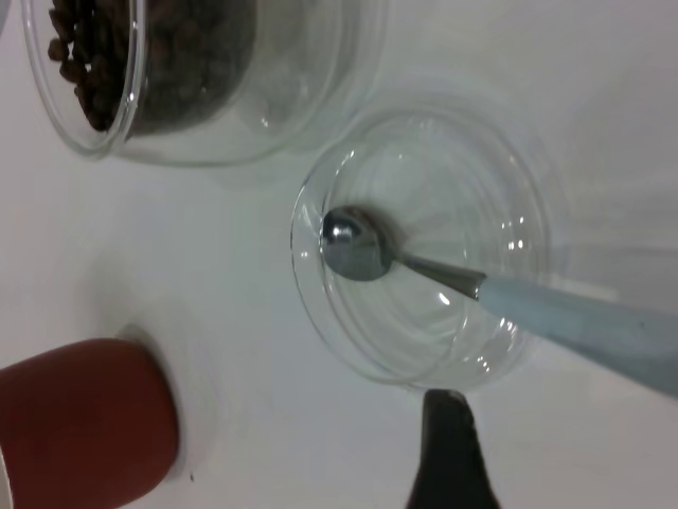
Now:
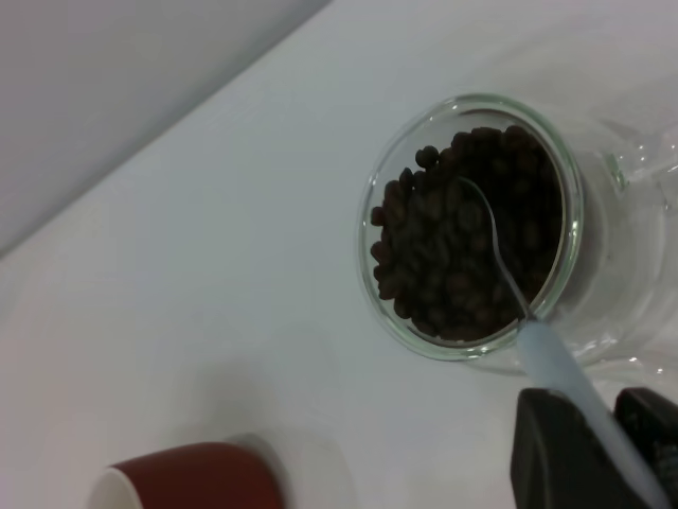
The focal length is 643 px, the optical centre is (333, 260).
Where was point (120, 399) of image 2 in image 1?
[44, 334]
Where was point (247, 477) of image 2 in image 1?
[121, 362]
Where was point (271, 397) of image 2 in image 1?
[136, 281]
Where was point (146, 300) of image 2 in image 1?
[32, 231]
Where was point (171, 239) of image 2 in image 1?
[29, 161]
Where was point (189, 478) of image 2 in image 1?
[50, 375]
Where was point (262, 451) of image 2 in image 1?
[144, 336]
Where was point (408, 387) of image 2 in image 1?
[222, 222]
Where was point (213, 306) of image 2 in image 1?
[74, 213]
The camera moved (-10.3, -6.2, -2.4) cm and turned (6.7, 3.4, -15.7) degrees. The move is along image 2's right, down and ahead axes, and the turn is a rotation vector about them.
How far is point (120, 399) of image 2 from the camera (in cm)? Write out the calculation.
Same point in image 1: (44, 334)
Lens distortion: small
Corrected for the turn = (44, 334) rotated by (-6.7, -3.4, 15.7) degrees = (-27, 323)
Disparity in x = -27 - 120 = -147 px
Pixels from centre = -27 - 333 = -360 px
Depth = (focal length * move right - pixels from centre * move ahead) / disparity = (643 * (-10.3) - (-360) * (-2.4)) / (-147) = (-6622.9 - 864) / (-147) = -7486.9 / (-147) = 50.9 cm
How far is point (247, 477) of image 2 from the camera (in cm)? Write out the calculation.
Same point in image 1: (121, 362)
Lens distortion: small
Corrected for the turn = (121, 362) rotated by (-6.7, -3.4, 15.7) degrees = (42, 373)
Disparity in x = 42 - 247 = -205 px
Pixels from centre = 42 - 333 = -291 px
Depth = (focal length * move right - pixels from centre * move ahead) / disparity = (643 * (-10.3) - (-291) * (-2.4)) / (-205) = (-6622.9 - 698.4) / (-205) = -7321.3 / (-205) = 35.7 cm
